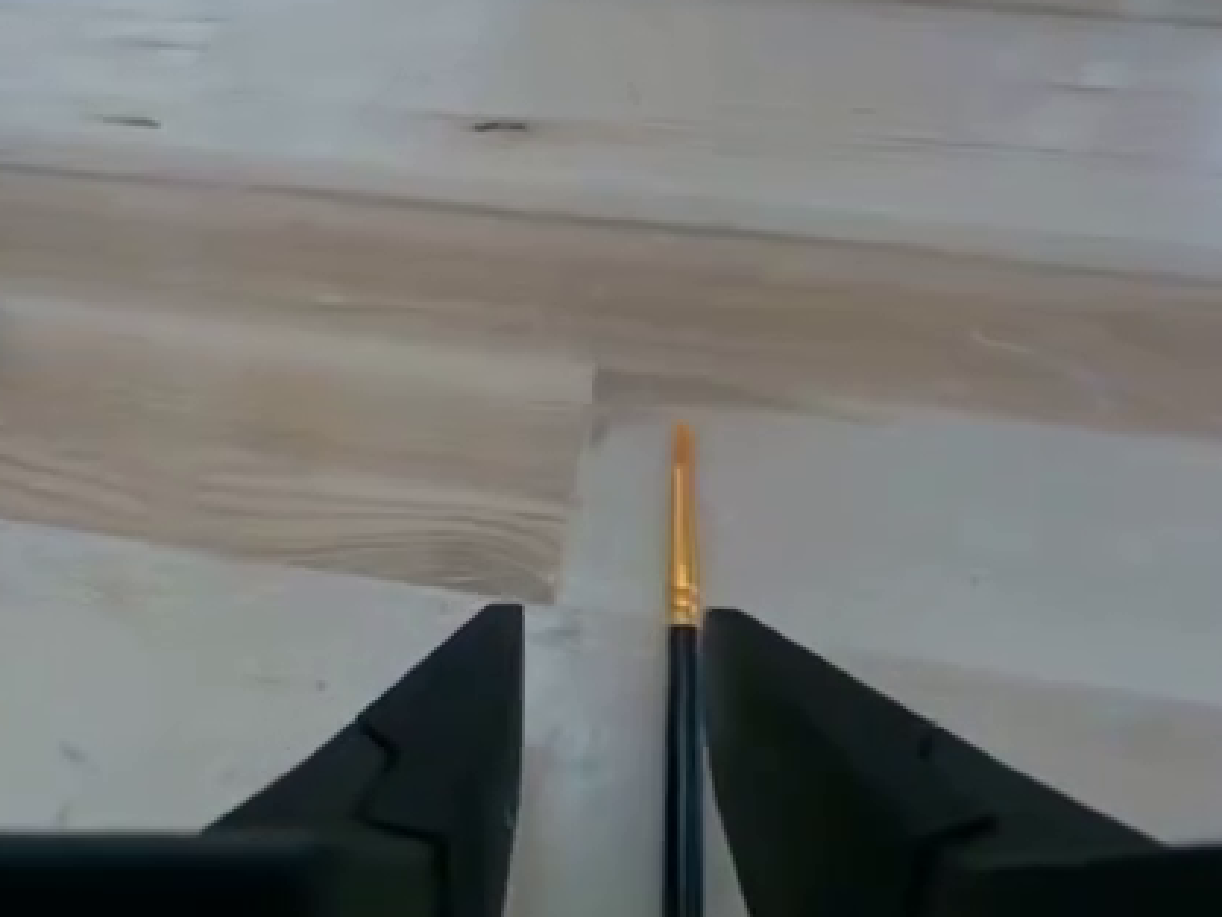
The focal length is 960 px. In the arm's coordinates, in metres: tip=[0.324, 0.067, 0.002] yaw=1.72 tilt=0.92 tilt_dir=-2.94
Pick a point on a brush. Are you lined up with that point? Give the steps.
Brush: pixel (681, 681)
Where the gripper would land if lowered straight down: (615, 702)
Error right in the picture ≈ 0.009 m
Error up in the picture ≈ 0.003 m
Picture right, in the arm's axes = (cos(yaw), sin(yaw)) = (cos(1.72), sin(1.72)) = (-0.149, 0.989)
Picture up, in the arm's axes = (-sin(yaw), cos(yaw)) = (-0.989, -0.149)
Move = error right * picture right + error up * picture up = 0.009 * (-0.149, 0.989) + 0.003 * (-0.989, -0.149) = (-0.004, 0.008) m
New position = tip + move = (0.324, 0.067) + (-0.004, 0.008) = (0.320, 0.075) m
Length of the move = sqrt((-0.004)^2 + 0.008^2) = 0.009 m
Lined up (within 0.02 m)? 0.009 < 0.02, so yes
